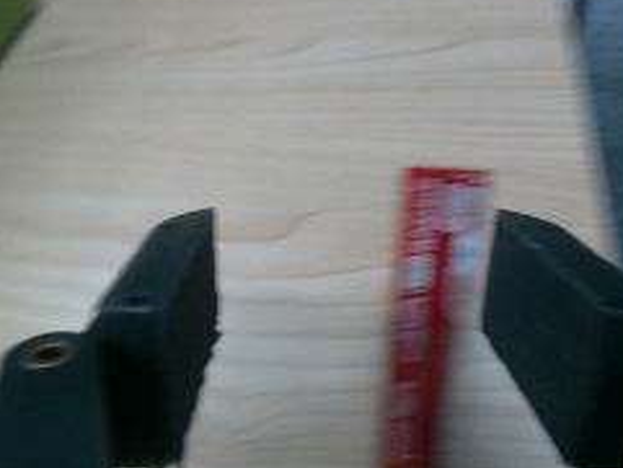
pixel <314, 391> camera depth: 15.4 cm
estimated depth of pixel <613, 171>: 93.2 cm
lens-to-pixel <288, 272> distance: 17.7 cm
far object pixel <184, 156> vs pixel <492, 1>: pixel <492, 1>
